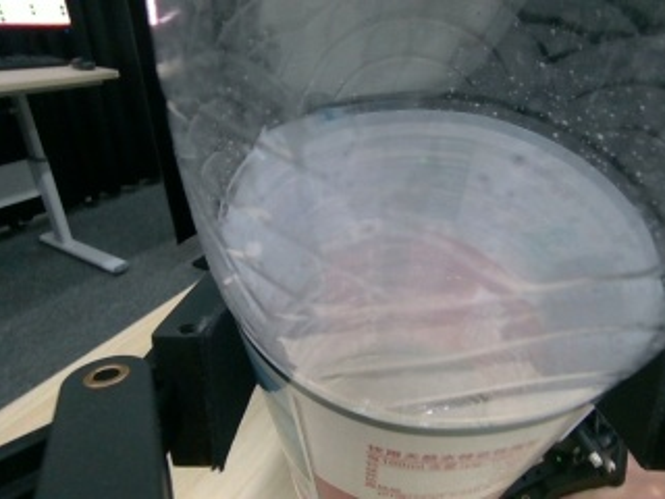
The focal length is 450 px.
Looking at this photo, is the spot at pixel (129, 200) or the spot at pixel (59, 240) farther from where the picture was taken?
The spot at pixel (129, 200)
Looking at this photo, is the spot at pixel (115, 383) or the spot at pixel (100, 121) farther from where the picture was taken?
The spot at pixel (100, 121)
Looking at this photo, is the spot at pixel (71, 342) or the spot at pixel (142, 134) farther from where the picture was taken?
The spot at pixel (142, 134)
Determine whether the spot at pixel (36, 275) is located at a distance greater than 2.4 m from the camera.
No
